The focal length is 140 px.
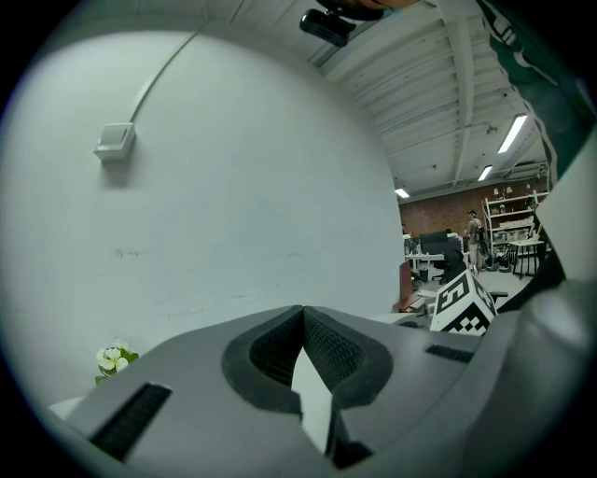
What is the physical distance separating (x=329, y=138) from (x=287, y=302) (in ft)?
2.614

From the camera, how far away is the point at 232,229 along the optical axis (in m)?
0.346

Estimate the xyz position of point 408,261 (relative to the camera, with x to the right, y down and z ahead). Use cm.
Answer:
(127.9, 30.3, 144.2)

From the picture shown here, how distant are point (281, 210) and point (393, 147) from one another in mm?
2778

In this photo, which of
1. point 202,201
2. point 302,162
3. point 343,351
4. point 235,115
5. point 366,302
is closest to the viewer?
point 343,351

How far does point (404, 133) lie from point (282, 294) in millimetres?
2780

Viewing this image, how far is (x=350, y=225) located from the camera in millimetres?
682

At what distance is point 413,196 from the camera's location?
422.5 cm

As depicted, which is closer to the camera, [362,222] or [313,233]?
[313,233]

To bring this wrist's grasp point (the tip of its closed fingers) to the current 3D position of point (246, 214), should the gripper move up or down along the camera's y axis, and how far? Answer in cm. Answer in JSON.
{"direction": "up", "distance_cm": 11.5}

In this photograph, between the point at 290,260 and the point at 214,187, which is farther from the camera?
the point at 290,260

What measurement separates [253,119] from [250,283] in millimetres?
537

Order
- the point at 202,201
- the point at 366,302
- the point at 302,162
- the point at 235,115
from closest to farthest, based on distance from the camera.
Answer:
the point at 202,201, the point at 235,115, the point at 302,162, the point at 366,302

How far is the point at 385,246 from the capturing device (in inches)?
38.97

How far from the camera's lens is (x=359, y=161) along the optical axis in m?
0.860

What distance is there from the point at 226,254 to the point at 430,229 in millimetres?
6082

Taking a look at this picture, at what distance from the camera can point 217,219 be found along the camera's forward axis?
0.324 metres

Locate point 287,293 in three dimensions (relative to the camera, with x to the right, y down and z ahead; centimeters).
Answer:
(-4.1, 18.0, 42.6)

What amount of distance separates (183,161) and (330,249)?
56.9cm

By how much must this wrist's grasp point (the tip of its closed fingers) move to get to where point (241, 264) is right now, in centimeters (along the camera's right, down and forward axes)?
(-16.4, 2.0, 24.1)

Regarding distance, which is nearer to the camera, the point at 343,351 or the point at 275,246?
the point at 343,351

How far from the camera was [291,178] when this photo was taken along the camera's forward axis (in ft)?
1.569

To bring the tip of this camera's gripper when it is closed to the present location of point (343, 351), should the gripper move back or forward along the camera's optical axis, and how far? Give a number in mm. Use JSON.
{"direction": "back", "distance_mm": 49}

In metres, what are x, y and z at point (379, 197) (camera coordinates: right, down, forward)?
(0.611, -0.306, 1.004)

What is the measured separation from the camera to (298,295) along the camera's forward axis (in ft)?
1.475

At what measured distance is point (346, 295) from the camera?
61.6 cm

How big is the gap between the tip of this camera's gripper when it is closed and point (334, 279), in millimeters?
493
